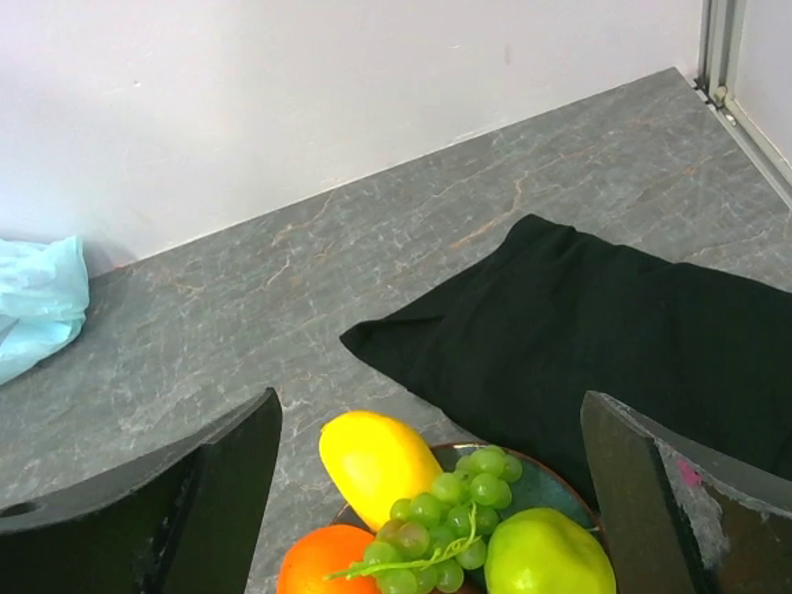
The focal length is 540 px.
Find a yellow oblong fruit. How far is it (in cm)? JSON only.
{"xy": [377, 459], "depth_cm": 35.3}
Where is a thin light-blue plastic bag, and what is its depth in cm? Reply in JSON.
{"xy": [44, 278], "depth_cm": 61.8}
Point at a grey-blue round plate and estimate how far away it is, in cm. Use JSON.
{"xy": [542, 487], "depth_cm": 36.4}
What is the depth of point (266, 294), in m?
0.600
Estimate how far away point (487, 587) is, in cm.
30.0
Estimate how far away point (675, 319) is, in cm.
38.4
